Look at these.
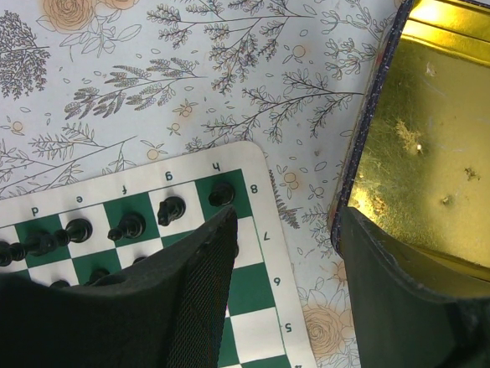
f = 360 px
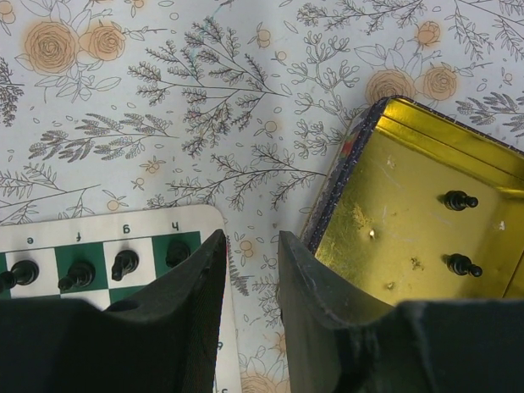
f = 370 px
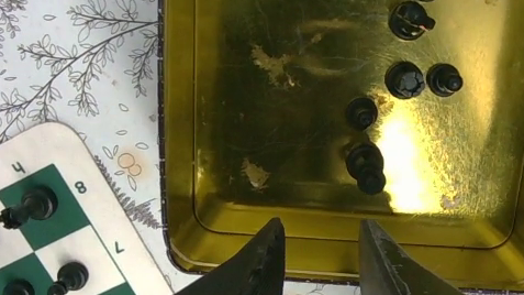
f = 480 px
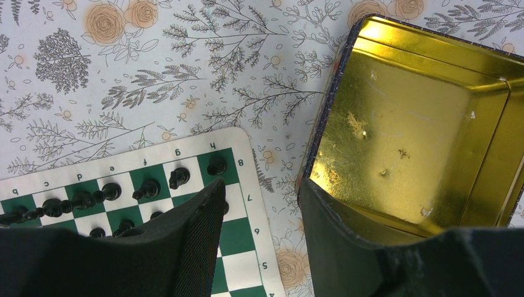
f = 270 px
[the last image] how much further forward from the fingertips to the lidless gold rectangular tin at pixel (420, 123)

106 mm

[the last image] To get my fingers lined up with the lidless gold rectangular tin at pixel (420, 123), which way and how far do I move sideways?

Right: 153 mm

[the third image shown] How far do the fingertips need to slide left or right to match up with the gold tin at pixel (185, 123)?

Left: 63 mm

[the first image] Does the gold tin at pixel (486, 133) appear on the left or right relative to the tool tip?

Right

